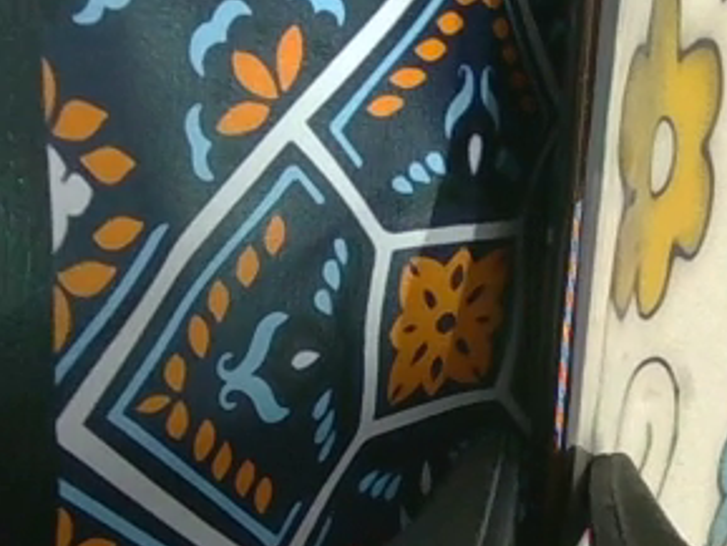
Input: Estimate how far point <542, 255> lies from point <162, 423> in the physical scene.
Output: 0.062 meters
Input: Depth-wise, how much farther is point <662, 227> than point <235, 3>?
Output: 0.056 meters
Input: What's the camera's distance to point <162, 423>?
Output: 0.106 meters
